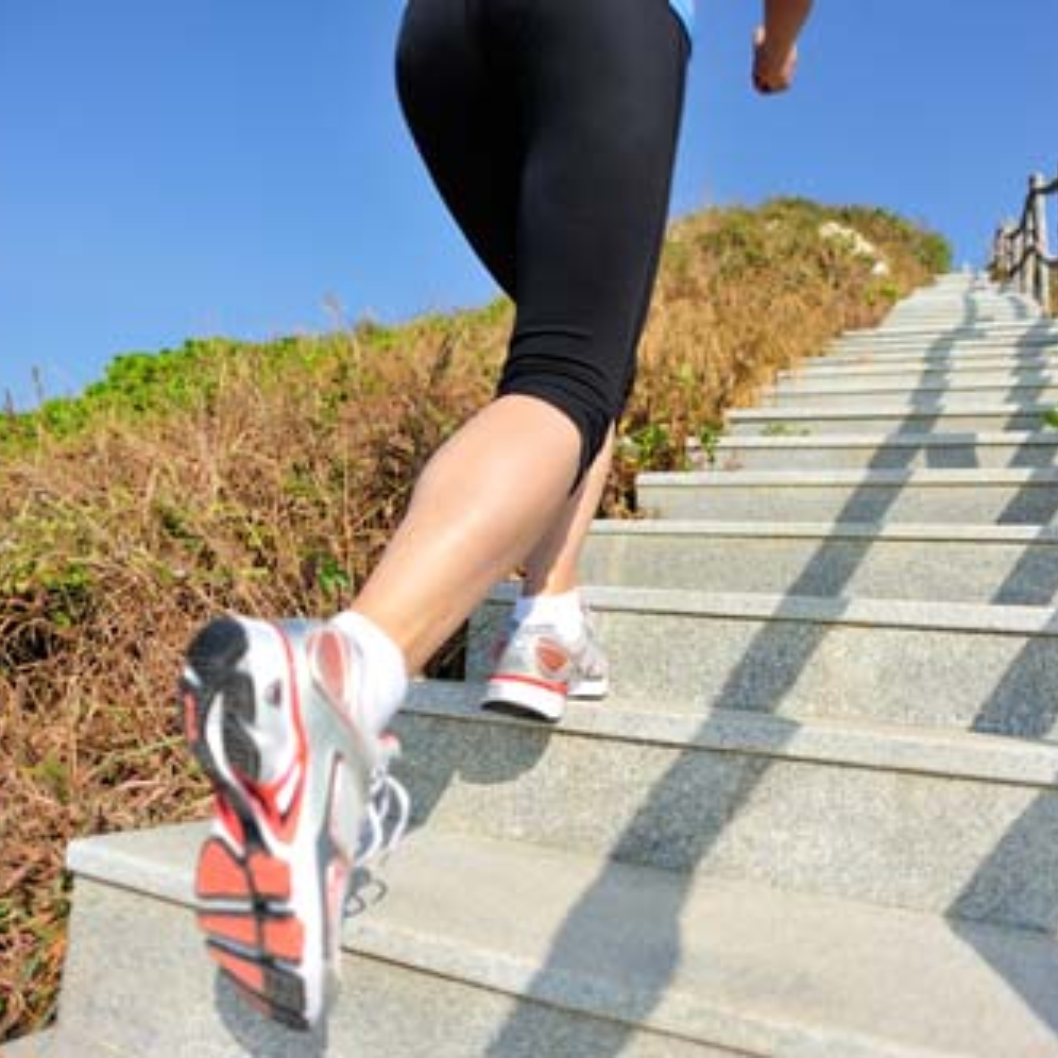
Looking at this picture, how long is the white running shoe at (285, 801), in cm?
27.4 cm
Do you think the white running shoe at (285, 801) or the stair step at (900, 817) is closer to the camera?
The white running shoe
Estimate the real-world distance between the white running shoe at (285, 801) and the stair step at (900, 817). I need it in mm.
715 mm
